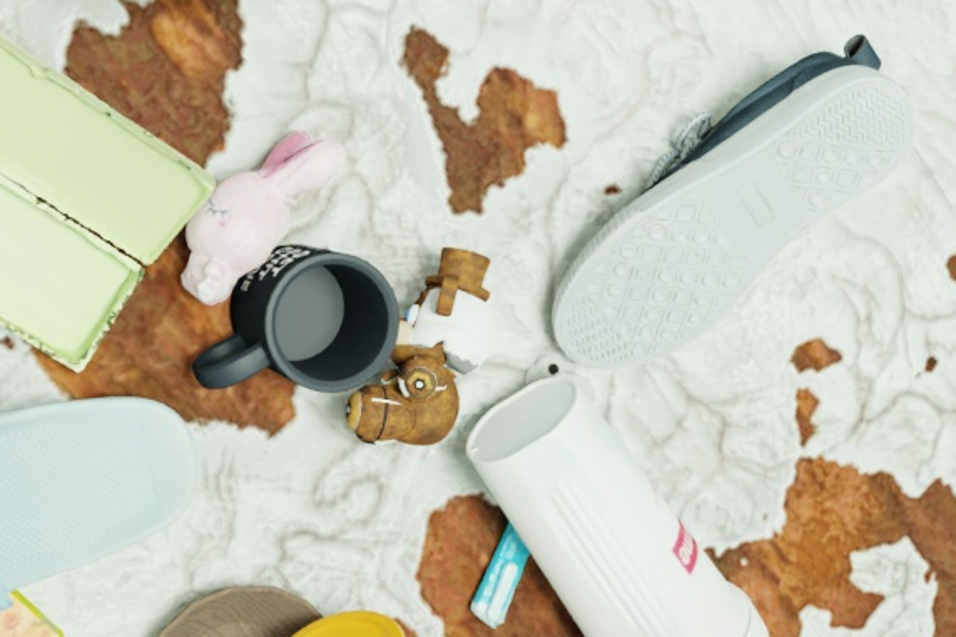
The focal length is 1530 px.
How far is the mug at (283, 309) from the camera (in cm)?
80.4
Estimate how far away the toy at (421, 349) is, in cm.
82.7
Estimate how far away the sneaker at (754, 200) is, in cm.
86.4
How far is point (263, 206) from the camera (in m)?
0.777
